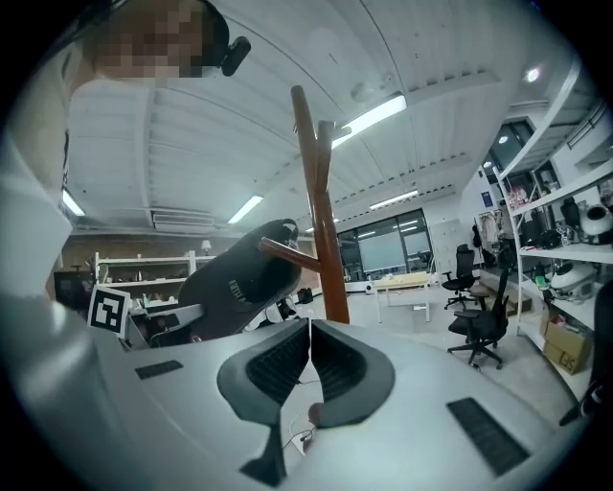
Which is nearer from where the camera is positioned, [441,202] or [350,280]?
[441,202]

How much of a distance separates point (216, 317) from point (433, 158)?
367.9cm

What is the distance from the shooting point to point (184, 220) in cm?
247.5

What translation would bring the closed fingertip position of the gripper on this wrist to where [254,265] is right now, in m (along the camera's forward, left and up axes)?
(0.146, 0.096, 0.024)

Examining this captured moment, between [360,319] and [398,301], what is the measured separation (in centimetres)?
130.8

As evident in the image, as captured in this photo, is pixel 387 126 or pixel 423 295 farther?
pixel 423 295

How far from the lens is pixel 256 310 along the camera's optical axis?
23.6cm

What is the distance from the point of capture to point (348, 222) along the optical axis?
5.394m

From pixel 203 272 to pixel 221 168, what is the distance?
2.276 m

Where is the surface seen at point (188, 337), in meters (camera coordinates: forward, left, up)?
(0.188, 0.220, -0.158)

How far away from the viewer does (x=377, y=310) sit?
8.250 ft

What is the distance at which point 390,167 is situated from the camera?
7.759ft

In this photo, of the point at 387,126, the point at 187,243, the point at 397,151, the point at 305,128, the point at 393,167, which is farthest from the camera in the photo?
the point at 187,243

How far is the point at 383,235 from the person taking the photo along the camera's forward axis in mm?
4810

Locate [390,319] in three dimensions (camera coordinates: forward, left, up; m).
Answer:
(2.515, -1.589, -1.415)

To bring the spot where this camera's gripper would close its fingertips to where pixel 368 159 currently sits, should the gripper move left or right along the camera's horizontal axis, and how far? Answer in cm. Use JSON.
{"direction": "right", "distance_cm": 97.7}

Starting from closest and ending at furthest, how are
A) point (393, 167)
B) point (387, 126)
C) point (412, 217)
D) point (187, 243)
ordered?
point (387, 126) < point (393, 167) < point (187, 243) < point (412, 217)

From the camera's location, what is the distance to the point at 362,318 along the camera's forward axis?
2921 millimetres

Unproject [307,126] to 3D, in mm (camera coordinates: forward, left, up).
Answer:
(211, 5, 218)

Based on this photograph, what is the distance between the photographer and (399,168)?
2.387 metres

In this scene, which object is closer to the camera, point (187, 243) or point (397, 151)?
point (397, 151)

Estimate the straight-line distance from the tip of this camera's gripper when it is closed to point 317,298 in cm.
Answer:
573.6

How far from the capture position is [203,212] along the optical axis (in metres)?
2.782

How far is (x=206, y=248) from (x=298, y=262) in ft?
11.705

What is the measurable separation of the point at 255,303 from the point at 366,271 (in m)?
5.570

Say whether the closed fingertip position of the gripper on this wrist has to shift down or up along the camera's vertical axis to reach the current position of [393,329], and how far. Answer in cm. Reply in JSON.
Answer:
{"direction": "down", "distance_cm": 134.6}

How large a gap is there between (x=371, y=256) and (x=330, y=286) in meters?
5.419
